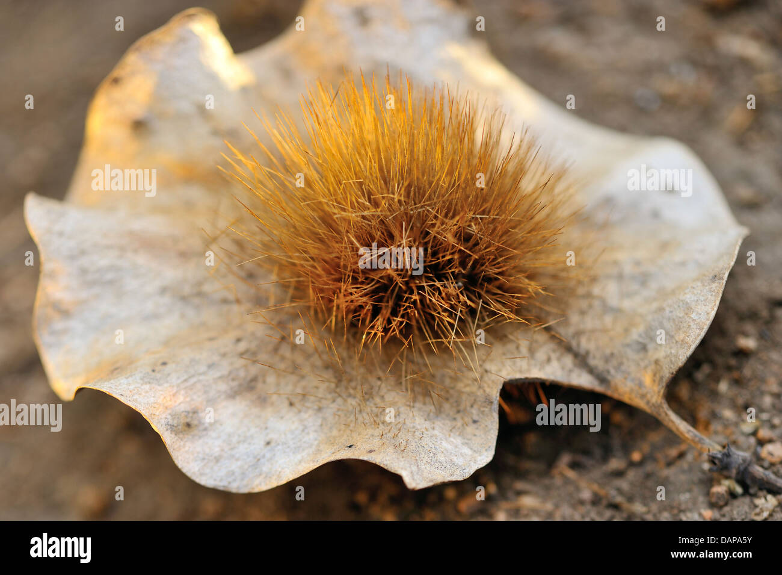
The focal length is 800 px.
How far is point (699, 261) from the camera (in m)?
0.104
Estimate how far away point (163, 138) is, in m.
0.115
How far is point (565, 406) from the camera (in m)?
0.111
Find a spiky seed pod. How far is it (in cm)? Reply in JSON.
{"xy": [403, 214], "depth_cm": 9.8}
